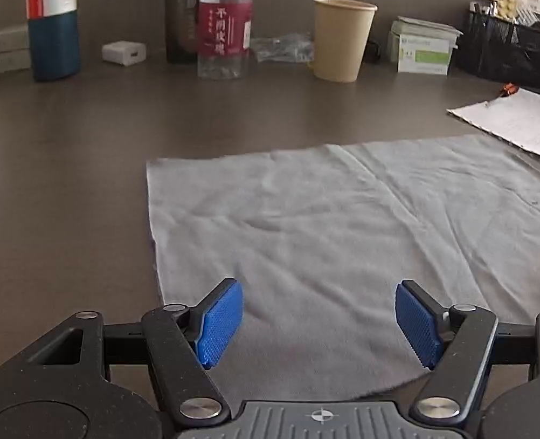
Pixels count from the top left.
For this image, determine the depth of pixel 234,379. 14.9 centimeters
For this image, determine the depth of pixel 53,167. 27.1 centimeters
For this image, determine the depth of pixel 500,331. 8.8 centimeters
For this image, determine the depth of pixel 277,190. 25.5 centimeters
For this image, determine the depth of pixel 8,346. 14.7 centimeters
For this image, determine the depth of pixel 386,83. 47.5 centimeters
